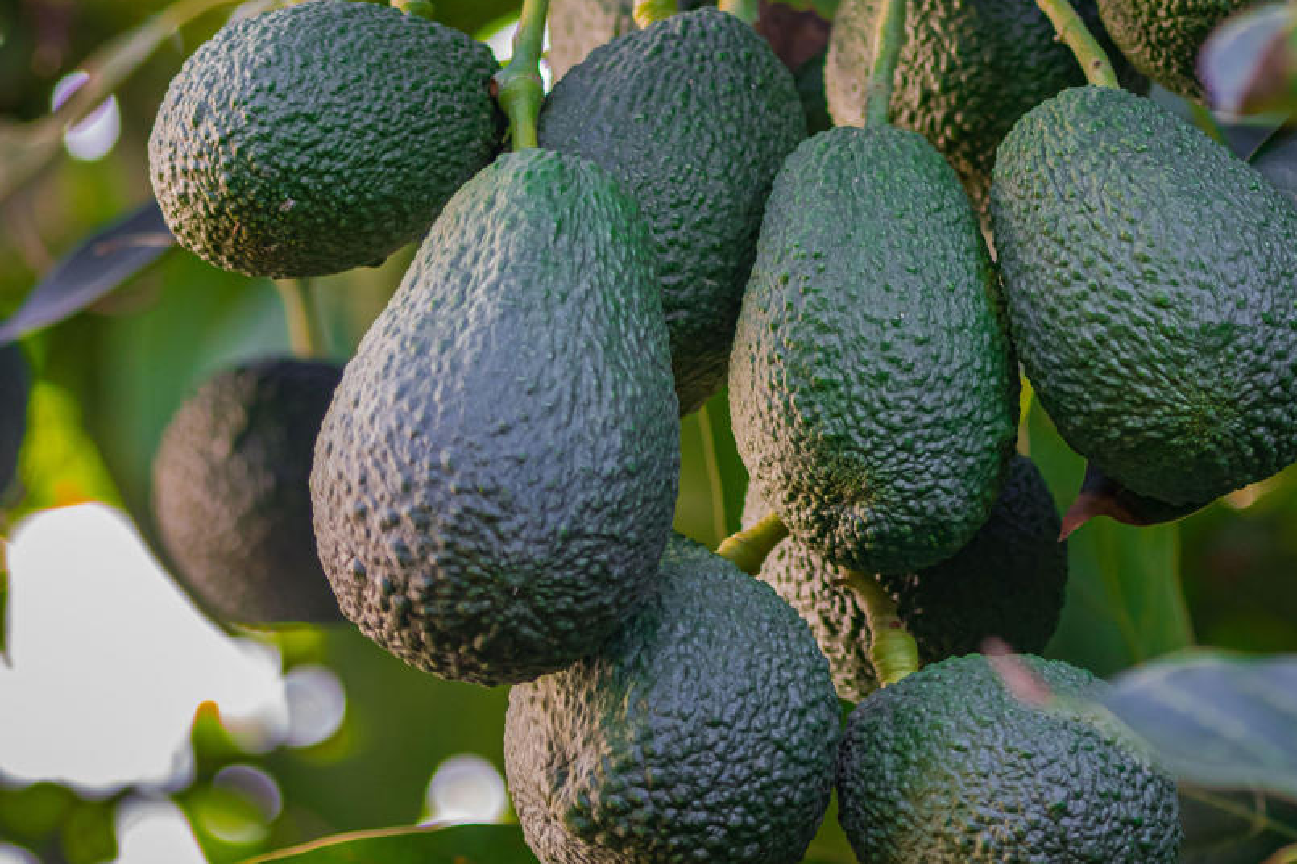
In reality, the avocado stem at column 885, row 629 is 0.7 cm wide.
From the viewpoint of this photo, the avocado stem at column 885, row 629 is 59.6 cm away.
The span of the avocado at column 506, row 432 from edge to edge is 6.7 cm.
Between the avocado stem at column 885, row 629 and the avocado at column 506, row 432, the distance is 11.4 cm.
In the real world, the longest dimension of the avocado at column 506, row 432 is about 10.2 cm.
